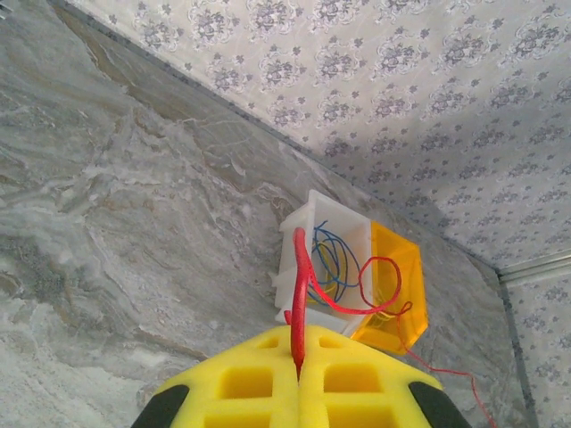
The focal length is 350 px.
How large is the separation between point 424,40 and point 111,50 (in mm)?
436

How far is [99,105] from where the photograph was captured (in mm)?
447

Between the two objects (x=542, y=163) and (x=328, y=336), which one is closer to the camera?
(x=328, y=336)

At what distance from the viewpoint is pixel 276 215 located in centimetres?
55.0

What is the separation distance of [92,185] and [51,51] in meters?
0.191

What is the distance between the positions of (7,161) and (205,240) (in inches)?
8.96

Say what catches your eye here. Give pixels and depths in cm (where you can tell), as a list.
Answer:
- adjoining translucent orange bin (411, 278): 58.7 cm
- cable (297, 312)

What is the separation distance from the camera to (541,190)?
2.248 feet

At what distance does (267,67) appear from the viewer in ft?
1.744

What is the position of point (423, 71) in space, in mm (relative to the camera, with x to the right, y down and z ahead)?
(195, -209, 508)

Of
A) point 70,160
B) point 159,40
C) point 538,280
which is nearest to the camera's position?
point 70,160

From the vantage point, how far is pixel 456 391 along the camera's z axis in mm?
637

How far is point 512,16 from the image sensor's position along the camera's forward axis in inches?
17.02

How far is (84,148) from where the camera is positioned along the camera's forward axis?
41.4cm

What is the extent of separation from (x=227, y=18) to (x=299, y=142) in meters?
0.245

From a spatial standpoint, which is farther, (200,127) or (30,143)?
(200,127)

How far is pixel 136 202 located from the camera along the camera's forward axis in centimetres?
42.5

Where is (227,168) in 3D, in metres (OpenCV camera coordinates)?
(-0.095, -0.070, 0.531)
